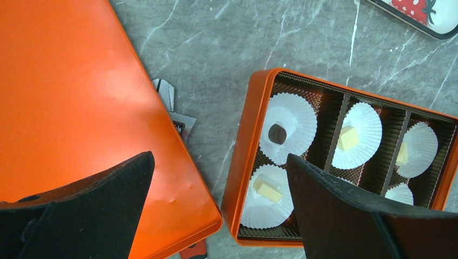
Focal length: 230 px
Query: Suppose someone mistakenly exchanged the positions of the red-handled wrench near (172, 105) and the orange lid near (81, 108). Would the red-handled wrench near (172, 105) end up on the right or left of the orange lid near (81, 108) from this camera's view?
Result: Left
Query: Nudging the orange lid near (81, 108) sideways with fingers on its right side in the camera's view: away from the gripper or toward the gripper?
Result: Away from the gripper
